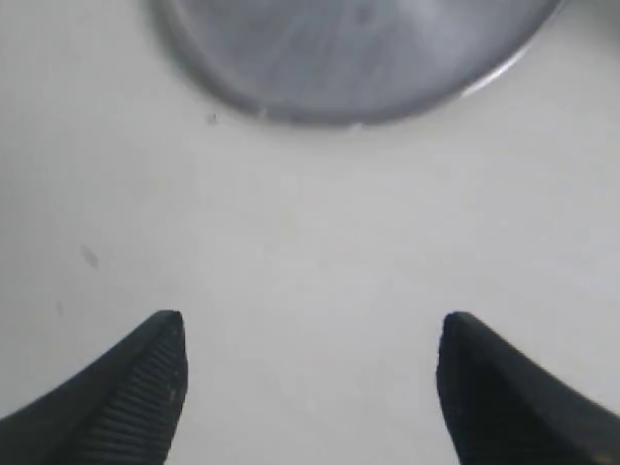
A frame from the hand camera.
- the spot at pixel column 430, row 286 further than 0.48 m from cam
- No
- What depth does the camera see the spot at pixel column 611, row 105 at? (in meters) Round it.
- 0.27 m
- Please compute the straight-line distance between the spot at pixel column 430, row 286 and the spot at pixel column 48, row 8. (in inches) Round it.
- 13 in
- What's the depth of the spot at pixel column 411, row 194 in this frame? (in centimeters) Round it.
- 28 cm
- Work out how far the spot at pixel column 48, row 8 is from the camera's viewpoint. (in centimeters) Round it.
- 35 cm
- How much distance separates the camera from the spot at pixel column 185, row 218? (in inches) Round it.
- 12 in
